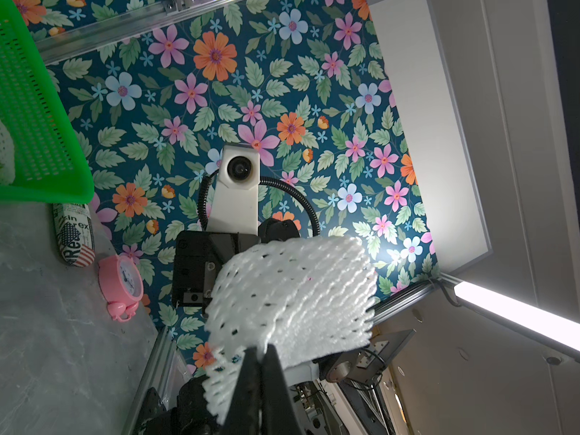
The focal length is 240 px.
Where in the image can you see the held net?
(290, 297)

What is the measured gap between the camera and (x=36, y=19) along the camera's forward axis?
1.482 feet

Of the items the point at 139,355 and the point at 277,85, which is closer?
the point at 139,355

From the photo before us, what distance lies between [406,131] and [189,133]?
0.69m

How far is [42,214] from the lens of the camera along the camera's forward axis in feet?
1.28

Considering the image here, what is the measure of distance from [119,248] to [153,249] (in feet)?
0.30

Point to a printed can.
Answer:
(74, 237)

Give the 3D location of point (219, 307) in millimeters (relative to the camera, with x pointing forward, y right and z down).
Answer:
(103, -31, 37)

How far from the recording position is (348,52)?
2.458 feet

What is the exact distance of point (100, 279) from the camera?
477 mm

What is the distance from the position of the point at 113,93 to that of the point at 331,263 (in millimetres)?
742

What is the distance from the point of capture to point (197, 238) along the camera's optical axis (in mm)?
192

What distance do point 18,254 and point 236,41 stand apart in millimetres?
653

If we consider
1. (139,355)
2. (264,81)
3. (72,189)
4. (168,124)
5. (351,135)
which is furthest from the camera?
(351,135)

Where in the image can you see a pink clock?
(121, 280)

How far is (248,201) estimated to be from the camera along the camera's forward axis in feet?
0.68

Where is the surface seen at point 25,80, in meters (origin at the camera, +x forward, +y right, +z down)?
(0.363, -0.443, -0.216)

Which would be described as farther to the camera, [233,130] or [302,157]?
[302,157]

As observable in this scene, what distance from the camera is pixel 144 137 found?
621mm

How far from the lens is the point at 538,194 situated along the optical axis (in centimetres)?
163.2
